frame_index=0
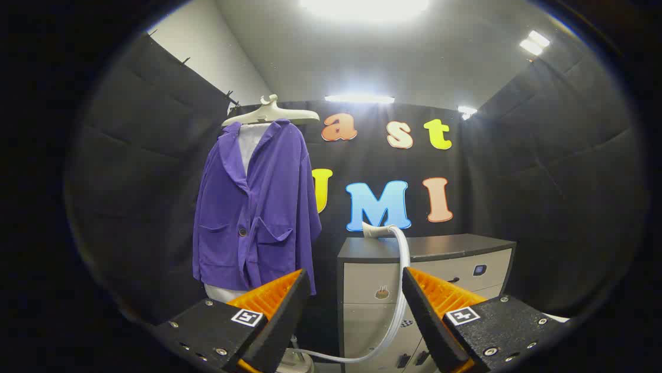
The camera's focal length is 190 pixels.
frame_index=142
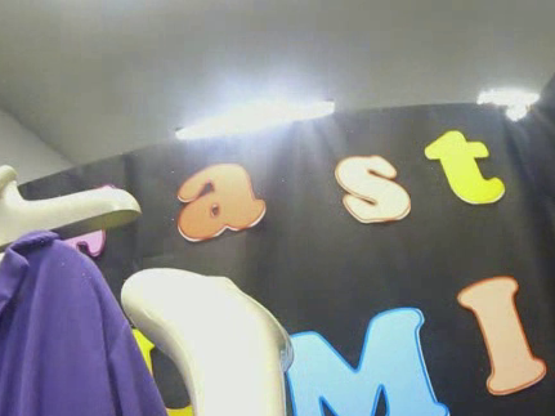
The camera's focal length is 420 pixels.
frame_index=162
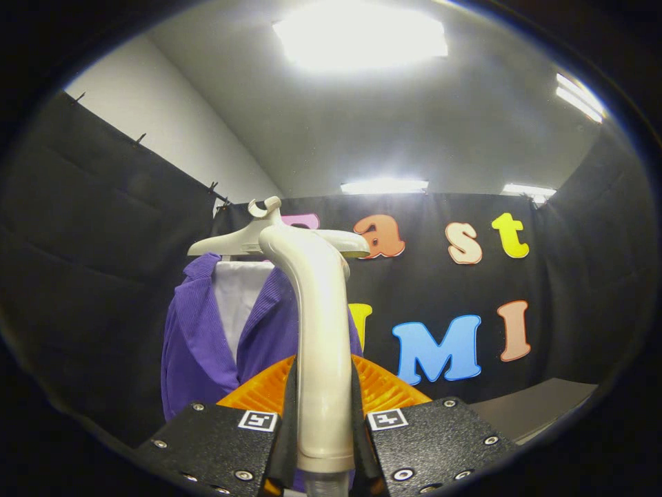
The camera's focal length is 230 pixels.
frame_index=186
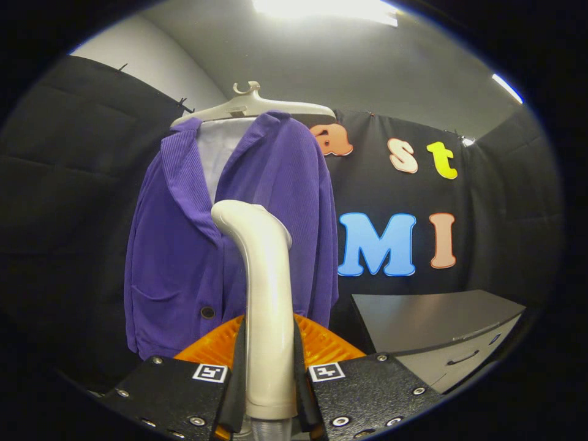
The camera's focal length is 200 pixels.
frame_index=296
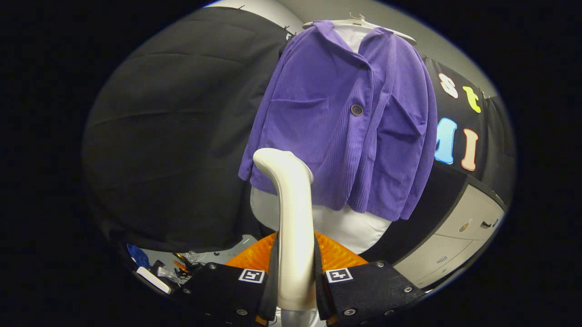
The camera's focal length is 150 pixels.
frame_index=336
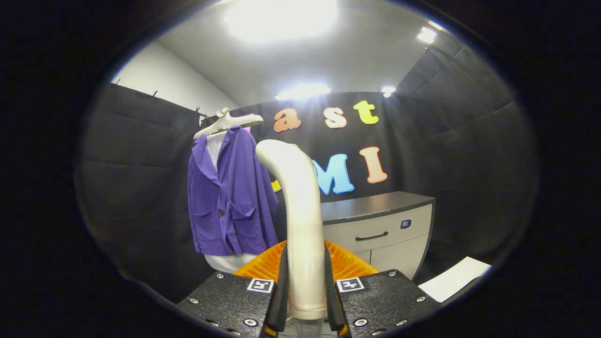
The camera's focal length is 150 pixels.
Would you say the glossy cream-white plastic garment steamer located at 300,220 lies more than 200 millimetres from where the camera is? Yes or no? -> no
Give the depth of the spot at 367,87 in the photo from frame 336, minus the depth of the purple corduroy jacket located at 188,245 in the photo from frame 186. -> 2453 millimetres
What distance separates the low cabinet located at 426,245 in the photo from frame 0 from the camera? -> around 520 millimetres
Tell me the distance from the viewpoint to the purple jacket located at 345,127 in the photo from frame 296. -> around 232 millimetres
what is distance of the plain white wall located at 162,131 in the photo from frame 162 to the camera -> around 1087 millimetres
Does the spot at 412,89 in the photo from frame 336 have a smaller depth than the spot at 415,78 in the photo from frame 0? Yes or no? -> yes
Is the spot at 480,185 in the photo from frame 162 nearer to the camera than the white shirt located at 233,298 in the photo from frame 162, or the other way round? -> the white shirt located at 233,298 in the photo from frame 162
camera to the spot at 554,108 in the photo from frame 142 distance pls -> around 920 millimetres
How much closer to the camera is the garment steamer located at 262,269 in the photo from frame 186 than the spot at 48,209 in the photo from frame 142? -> 335 millimetres
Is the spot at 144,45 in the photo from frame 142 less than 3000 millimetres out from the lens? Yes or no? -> yes
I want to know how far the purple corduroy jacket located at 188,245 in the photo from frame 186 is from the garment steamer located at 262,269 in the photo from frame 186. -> around 201 millimetres
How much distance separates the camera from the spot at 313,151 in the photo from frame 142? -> around 1185 millimetres
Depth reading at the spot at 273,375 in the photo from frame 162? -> around 102 millimetres
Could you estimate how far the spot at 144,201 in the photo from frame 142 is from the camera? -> around 1129 millimetres
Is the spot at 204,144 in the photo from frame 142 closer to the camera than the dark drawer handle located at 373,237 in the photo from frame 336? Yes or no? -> no
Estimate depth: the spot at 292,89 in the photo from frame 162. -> around 1604 millimetres
